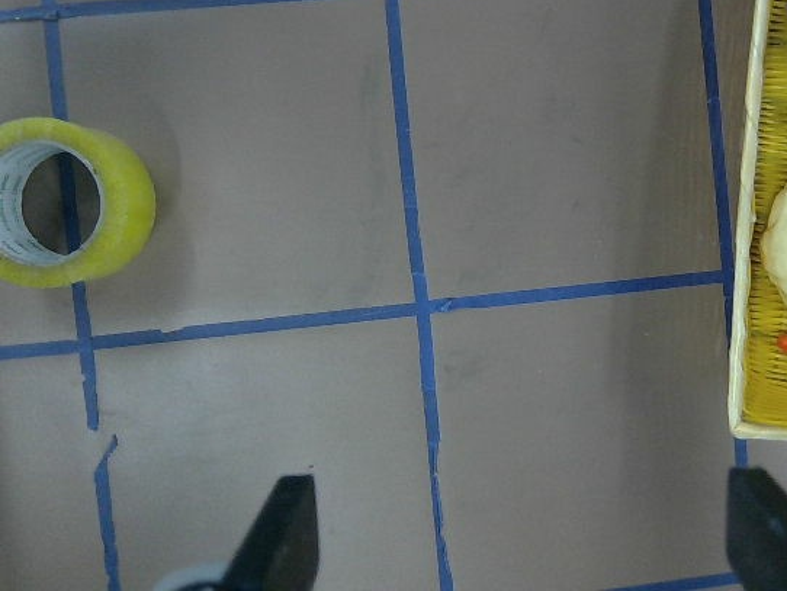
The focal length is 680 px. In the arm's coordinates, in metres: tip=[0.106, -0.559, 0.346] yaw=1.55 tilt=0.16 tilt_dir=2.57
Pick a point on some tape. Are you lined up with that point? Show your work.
Tape: at (34, 140)
Going straight down, the gripper lands at: (451, 335)
Gap right in the picture ≈ -0.271 m
Gap up in the picture ≈ 0.139 m
Picture right, in the arm's axes = (cos(yaw), sin(yaw)) = (cos(1.55), sin(1.55)) = (0.021, 1.000)
Picture up, in the arm's axes = (-sin(yaw), cos(yaw)) = (-1.000, 0.021)
Move = gap right · picture right + gap up · picture up = -0.271 · (0.021, 1.000) + 0.139 · (-1.000, 0.021) = (-0.145, -0.268) m
Target = tip + move = (0.106, -0.559) + (-0.145, -0.268) = (-0.039, -0.827) m
Distance to move = √((-0.145)² + (-0.268)²) = 0.305 m
Lined up (within 0.02 m)? 0.305 ≥ 0.02, so no
